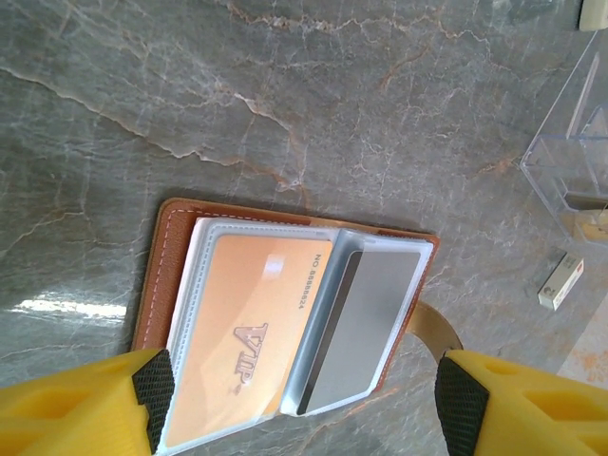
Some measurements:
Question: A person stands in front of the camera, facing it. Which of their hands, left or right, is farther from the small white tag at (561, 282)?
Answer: right

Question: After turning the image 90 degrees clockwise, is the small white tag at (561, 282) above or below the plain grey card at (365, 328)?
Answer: below

